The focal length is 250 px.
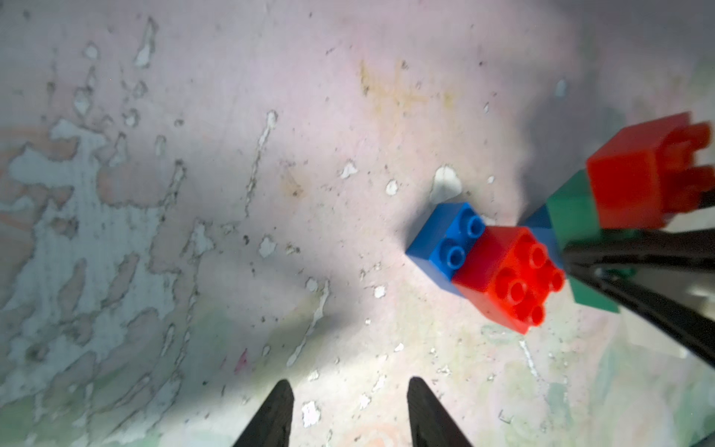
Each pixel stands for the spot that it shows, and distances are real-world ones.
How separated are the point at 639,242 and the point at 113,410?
0.22 metres

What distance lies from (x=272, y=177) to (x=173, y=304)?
59 mm

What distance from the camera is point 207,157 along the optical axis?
0.09 meters

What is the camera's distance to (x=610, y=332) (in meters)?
0.19

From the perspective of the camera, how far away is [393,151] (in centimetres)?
11.7

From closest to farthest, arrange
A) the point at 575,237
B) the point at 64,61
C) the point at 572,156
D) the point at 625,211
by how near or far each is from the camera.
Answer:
the point at 64,61 → the point at 625,211 → the point at 575,237 → the point at 572,156

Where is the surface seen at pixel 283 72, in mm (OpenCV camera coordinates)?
(-26, -62, 99)

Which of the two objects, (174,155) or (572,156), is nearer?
(174,155)

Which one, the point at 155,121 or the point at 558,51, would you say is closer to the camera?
the point at 155,121

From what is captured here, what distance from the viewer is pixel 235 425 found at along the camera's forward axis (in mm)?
107

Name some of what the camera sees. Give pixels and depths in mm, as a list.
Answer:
- blue square studded plastic brick [444,239]: 110 mm

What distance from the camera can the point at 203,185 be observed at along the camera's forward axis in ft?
0.31

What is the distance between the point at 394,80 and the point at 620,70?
0.17m

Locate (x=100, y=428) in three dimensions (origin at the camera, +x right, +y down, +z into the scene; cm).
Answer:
(-9.2, 6.5, 9.1)

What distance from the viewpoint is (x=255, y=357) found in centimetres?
10.7

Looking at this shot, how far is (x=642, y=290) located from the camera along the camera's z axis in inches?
4.61

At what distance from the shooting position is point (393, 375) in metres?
0.13

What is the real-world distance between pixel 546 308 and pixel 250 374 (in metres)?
0.18
